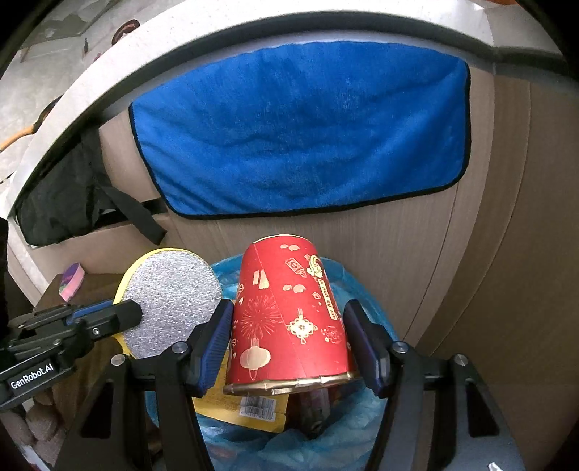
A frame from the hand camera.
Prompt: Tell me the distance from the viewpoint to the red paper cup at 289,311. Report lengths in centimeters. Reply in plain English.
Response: From the lens, the red paper cup at 289,311 is about 9.2 centimeters away.

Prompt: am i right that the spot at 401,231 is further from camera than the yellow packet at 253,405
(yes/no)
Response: Yes.

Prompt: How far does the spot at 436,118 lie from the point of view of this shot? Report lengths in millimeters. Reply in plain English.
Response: Along the camera's viewing axis, the spot at 436,118 is 152 millimeters out.

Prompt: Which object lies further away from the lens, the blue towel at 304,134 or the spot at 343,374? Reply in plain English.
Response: Between the blue towel at 304,134 and the spot at 343,374, the more distant from the lens is the blue towel at 304,134.

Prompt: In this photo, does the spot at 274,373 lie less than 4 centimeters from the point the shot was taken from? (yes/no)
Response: No.

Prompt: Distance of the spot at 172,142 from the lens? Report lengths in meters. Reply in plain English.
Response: In camera coordinates, the spot at 172,142 has a depth of 0.188 meters.

